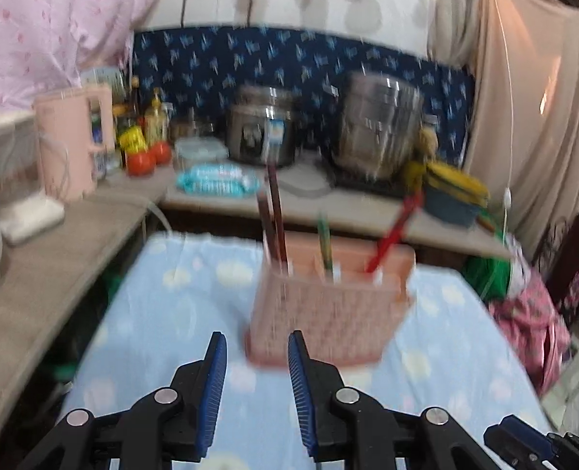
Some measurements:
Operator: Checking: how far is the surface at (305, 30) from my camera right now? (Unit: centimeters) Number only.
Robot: 96.1
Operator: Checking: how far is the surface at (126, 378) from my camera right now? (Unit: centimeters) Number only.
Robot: 26.7
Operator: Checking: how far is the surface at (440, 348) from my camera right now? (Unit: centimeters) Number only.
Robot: 41.1
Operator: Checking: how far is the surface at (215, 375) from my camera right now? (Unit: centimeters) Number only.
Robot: 9.2
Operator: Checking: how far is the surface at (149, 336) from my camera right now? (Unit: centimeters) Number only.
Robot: 32.5
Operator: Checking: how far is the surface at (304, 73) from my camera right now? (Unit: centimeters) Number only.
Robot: 105.0
